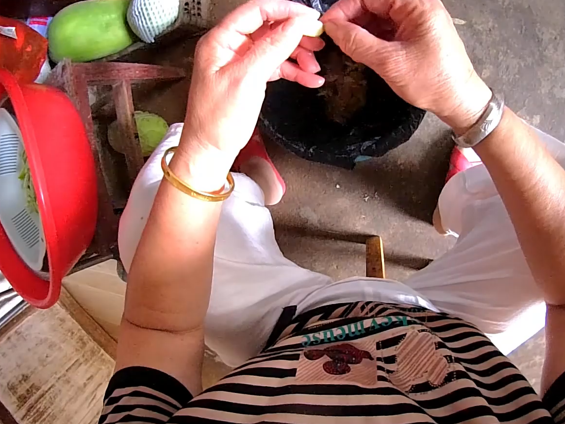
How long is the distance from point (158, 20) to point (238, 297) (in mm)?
597

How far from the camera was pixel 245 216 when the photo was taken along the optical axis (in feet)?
1.346

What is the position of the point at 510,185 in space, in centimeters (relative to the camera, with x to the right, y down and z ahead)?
(16.9, -2.4, 17.5)

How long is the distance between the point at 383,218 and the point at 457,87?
58.8 cm

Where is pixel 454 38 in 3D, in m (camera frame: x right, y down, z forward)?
(0.106, -0.114, 0.144)

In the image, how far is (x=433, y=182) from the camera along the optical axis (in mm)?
645

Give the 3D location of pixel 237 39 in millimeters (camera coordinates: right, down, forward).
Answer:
(-31, -113, 171)

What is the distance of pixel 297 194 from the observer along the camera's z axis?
76.7cm

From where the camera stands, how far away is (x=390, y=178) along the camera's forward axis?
672 mm

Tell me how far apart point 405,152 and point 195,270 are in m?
0.561

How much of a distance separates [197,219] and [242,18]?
0.153m

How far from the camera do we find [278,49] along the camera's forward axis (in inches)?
6.73

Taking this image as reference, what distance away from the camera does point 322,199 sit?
749 millimetres

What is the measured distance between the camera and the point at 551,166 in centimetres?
15.1

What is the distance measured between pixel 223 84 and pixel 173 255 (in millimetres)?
144

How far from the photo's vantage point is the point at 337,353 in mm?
224

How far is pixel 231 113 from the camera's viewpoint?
180 millimetres

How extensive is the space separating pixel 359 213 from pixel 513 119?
0.584 meters
